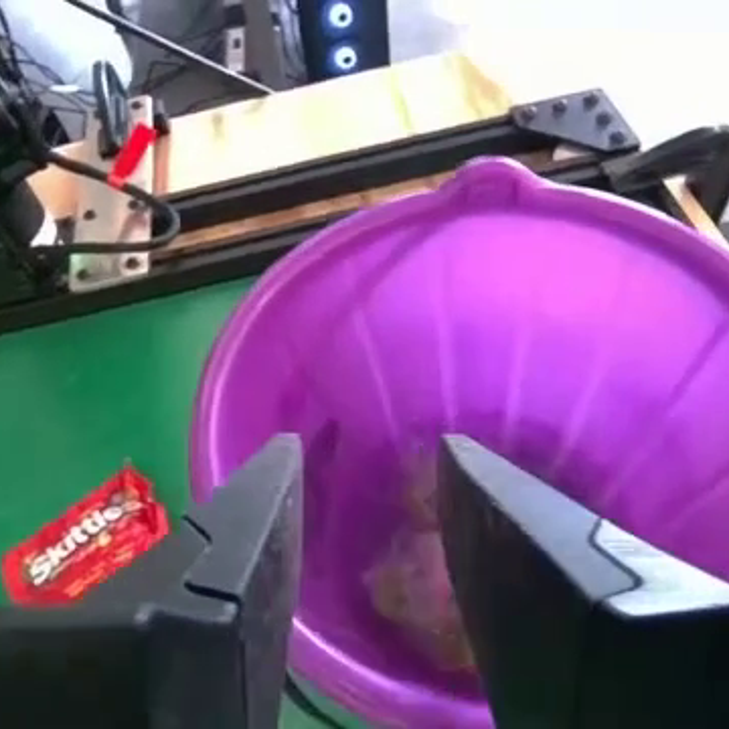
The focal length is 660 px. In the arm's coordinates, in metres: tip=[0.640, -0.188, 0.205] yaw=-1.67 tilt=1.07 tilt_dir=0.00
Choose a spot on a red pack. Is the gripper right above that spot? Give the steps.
Red pack: at (86, 541)
Going straight down, the gripper lands at: (433, 723)
Gap right in the image ≈ -0.152 m
Gap up in the image ≈ 0.076 m
Image right, in the arm's axes = (cos(yaw), sin(yaw)) = (cos(-1.67), sin(-1.67)) = (-0.099, -0.995)
Image up, in the arm's axes = (-sin(yaw), cos(yaw)) = (0.995, -0.099)
Move = gap right × image right + gap up × image up = -0.152 × (-0.099, -0.995) + 0.076 × (0.995, -0.099) = (0.091, 0.144) m
Goal = tip + move = (0.640, -0.188) + (0.091, 0.144) = (0.731, -0.044) m
Distance to move = √(0.091² + 0.144²) = 0.170 m
Lined up (within 0.02 m)? 0.170 ≥ 0.02, so no
